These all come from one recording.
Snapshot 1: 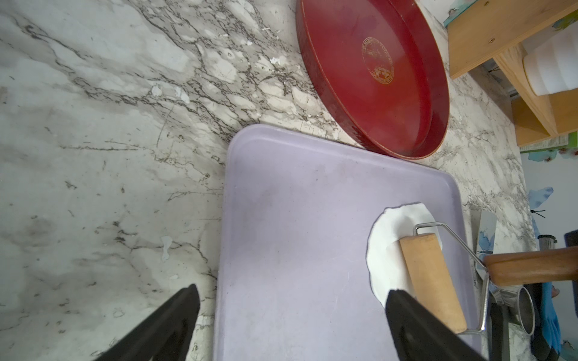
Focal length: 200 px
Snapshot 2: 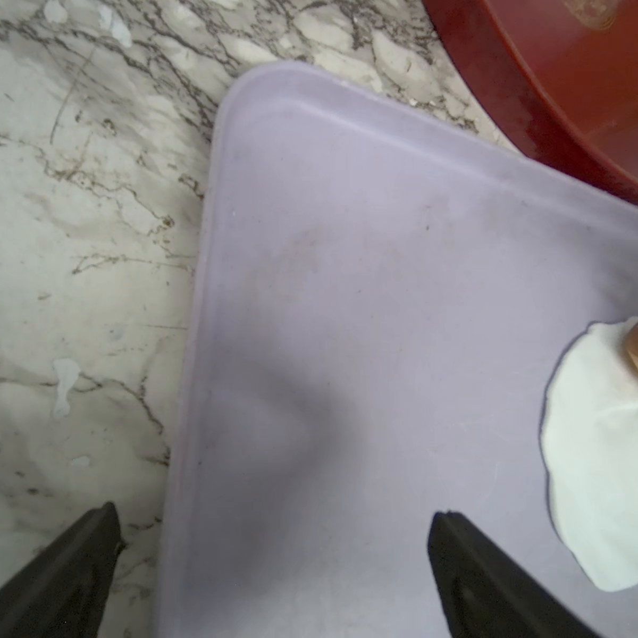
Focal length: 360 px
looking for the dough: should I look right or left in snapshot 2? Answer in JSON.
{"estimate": "right"}
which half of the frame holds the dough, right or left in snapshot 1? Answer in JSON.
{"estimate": "right"}
